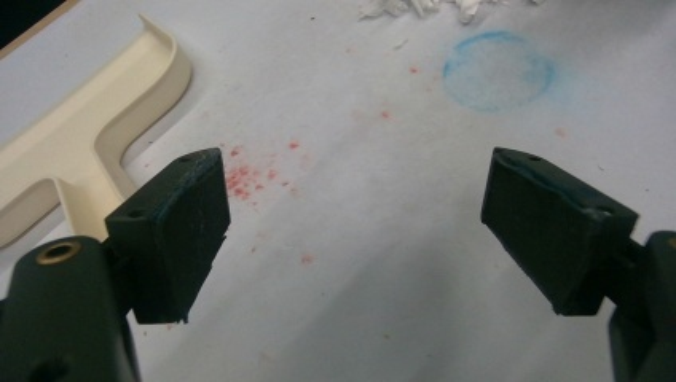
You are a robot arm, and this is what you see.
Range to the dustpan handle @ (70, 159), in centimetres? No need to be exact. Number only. 21
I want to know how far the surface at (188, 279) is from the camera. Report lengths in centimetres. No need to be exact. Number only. 8
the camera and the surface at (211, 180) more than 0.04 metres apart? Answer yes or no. Yes
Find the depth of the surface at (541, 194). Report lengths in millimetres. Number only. 77
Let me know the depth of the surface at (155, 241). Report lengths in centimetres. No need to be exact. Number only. 7
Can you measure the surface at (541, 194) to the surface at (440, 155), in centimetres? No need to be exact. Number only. 7
